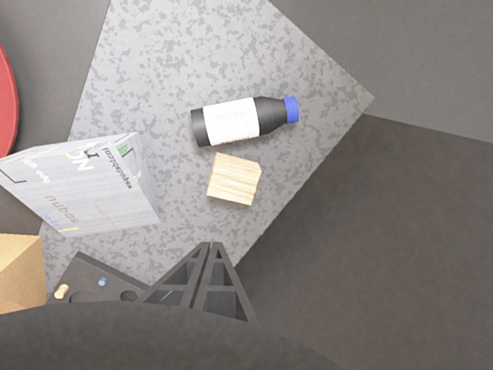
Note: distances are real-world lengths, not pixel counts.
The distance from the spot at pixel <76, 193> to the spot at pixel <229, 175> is 168 mm.
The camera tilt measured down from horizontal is 71°.
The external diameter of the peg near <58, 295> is 10 mm.
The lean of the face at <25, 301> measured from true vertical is 0°.
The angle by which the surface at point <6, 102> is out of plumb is 70°.
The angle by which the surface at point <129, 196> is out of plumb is 54°.
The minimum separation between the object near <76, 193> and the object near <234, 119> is 69 mm.
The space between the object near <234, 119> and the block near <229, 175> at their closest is 14 mm.
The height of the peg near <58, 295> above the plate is 15 mm.
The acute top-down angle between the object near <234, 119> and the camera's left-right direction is 10°.
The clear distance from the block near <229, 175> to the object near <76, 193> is 70 mm.
